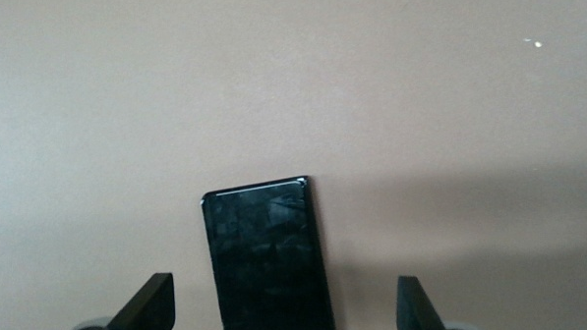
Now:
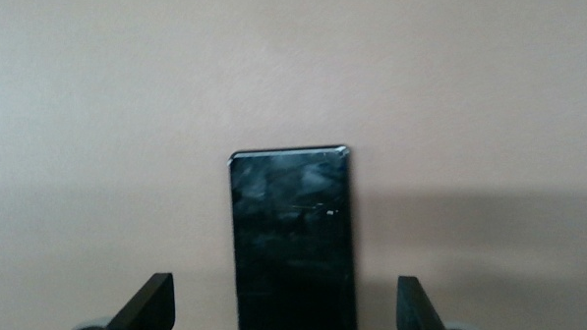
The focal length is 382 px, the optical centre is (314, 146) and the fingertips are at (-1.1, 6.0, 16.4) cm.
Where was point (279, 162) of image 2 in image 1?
[247, 198]
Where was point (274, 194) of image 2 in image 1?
[246, 229]
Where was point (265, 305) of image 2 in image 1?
out of view
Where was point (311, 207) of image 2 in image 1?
[280, 237]
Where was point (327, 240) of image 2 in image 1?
[299, 265]
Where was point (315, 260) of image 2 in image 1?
[290, 286]
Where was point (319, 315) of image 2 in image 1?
out of view
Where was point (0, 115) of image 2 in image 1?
out of view
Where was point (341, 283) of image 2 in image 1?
[317, 304]
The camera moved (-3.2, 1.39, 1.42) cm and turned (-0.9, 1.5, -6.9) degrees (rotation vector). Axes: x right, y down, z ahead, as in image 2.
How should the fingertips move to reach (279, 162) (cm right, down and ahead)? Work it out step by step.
Match in image 1: (247, 198)
Lens distortion: small
Without the rotation = (247, 198) rotated by (0.9, -1.5, 6.9) degrees = (231, 183)
Disparity in x = 231 - 279 = -48 px
Pixels from centre = 231 - 314 = -83 px
Depth = (focal length * move right - pixels from centre * move ahead) / disparity = (382 * (-3.2) - (-83) * 1.42) / (-48) = (-1222.4 - (-117.86)) / (-48) = -1104.54 / (-48) = 23.0 cm
Right of the camera = (x - centre x) * depth / focal length = (279 - 314) * 23.0 / 382 = -2.1 cm
Down from the camera = (y - centre y) * depth / focal length = (162 - 146) * 23.0 / 382 = 1.0 cm
From the fingertips = (right, down, depth) - fingertips = (-2.1, 1.0, 23.0) - (-1.1, 6.0, 16.4) = (-1.0, -5.0, 6.6) cm
Would the fingertips close on that exact spot? no
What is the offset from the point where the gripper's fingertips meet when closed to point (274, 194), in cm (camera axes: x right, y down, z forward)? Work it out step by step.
Match in image 1: (246, 229)
Lens distortion: small
Without the rotation = (246, 229) rotated by (0.9, -1.5, 6.9) degrees = (227, 214)
Disparity in x = 227 - 274 = -47 px
Pixels from centre = 227 - 314 = -87 px
Depth = (focal length * move right - pixels from centre * move ahead) / disparity = (382 * (-3.2) - (-87) * 1.42) / (-47) = (-1222.4 - (-123.54)) / (-47) = -1098.86 / (-47) = 23.4 cm
Right of the camera = (x - centre x) * depth / focal length = (274 - 314) * 23.4 / 382 = -2.5 cm
Down from the camera = (y - centre y) * depth / focal length = (194 - 146) * 23.4 / 382 = 2.9 cm
From the fingertips = (right, down, depth) - fingertips = (-2.5, 2.9, 23.4) - (-1.1, 6.0, 16.4) = (-1.4, -3.1, 7.0) cm
Would the fingertips close on that exact spot? no
